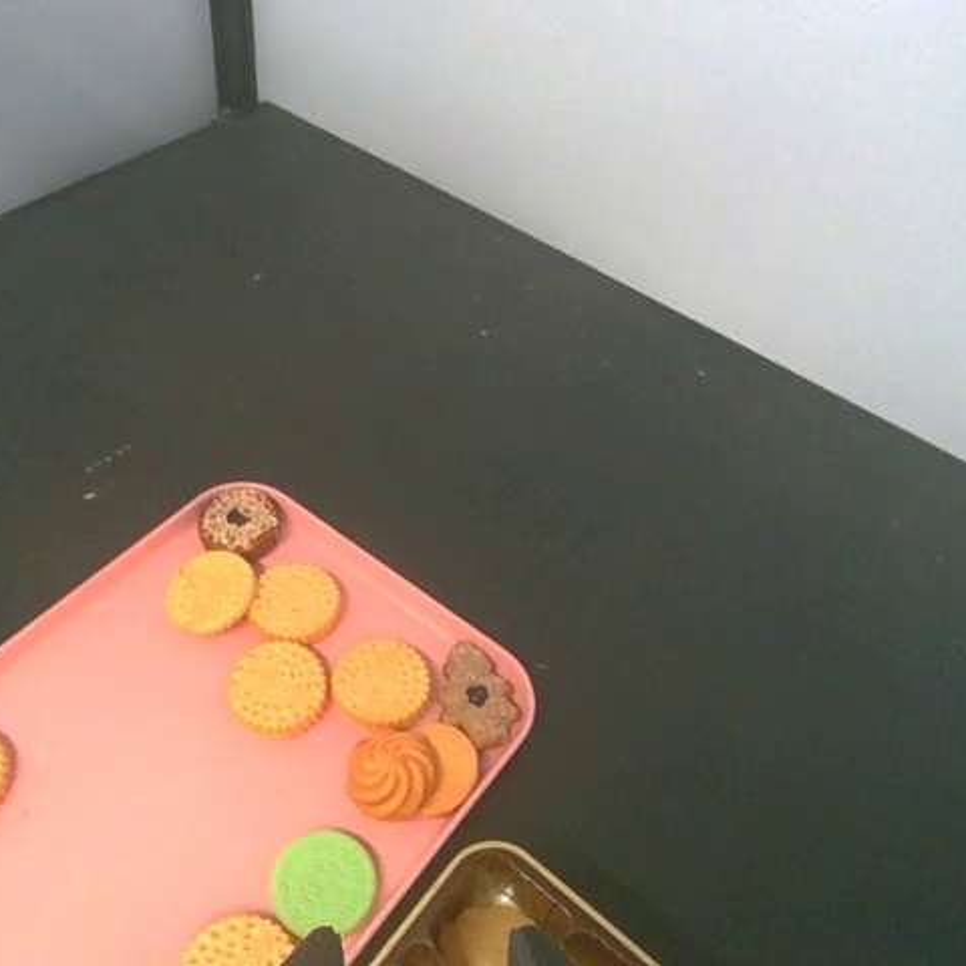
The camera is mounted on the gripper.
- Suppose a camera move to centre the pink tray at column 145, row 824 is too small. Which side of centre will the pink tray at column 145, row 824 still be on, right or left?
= left
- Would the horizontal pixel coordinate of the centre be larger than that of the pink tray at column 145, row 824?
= yes
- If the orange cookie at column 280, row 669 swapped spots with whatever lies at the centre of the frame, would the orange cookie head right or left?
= right
